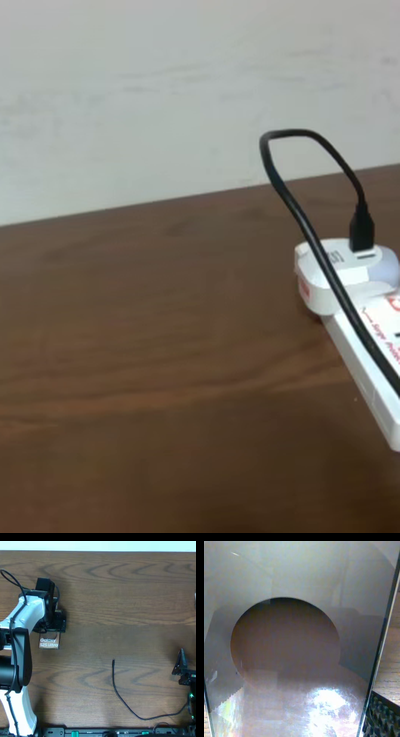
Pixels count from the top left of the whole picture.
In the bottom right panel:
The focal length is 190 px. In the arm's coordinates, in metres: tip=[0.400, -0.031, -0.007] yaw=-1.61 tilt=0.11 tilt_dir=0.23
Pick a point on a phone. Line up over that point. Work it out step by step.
Phone: pixel (287, 599)
Where the gripper would land: (280, 700)
Error right in the image ≈ 0.002 m
Error up in the image ≈ 0.052 m
Image right, in the arm's axes = (cos(yaw), sin(yaw)) = (cos(-1.61), sin(-1.61)) = (-0.039, -0.999)
Image up, in the arm's axes = (-sin(yaw), cos(yaw)) = (0.999, -0.039)
Move = error right × image right + error up × image up = 0.002 × (-0.039, -0.999) + 0.052 × (0.999, -0.039) = (0.052, -0.004) m
Goal = tip + move = (0.400, -0.031) + (0.052, -0.004) = (0.452, -0.035) m
Distance to move = √(0.052² + (-0.004)²) = 0.052 m
Lined up to begin with (within 0.02 m)? 0.052 ≥ 0.02, so no
